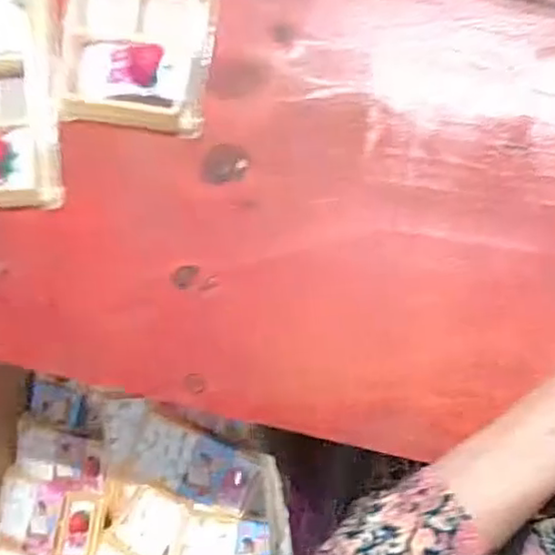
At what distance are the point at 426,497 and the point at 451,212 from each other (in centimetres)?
14.4

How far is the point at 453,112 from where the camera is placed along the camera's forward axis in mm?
323

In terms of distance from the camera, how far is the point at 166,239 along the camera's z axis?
35.5 centimetres

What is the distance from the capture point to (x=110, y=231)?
0.369 meters

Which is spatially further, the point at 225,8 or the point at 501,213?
the point at 225,8

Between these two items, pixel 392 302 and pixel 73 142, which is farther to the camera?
pixel 73 142

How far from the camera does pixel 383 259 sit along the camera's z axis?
0.327 m

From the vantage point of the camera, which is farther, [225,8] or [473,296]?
[225,8]

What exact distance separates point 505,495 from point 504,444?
22mm

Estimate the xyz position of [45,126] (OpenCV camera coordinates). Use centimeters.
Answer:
(-12.1, -7.7, 37.8)

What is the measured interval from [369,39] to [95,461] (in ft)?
1.769

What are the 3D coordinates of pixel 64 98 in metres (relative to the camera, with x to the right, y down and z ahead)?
(-0.110, -0.091, 0.374)

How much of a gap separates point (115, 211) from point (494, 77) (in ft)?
0.688

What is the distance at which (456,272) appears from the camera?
0.315 meters

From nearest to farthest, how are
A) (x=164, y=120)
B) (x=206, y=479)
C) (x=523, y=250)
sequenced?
(x=523, y=250)
(x=164, y=120)
(x=206, y=479)

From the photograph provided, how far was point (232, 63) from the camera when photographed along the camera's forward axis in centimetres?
35.4

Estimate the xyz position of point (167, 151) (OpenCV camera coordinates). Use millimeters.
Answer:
(-54, -62, 354)

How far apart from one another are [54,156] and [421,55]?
20.3cm

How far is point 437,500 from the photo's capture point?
0.834ft

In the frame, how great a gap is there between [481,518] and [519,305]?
0.109 metres

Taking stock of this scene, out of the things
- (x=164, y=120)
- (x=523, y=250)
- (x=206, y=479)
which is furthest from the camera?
(x=206, y=479)

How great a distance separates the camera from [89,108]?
36.8 cm

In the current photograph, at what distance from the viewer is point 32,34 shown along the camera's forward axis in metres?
0.381
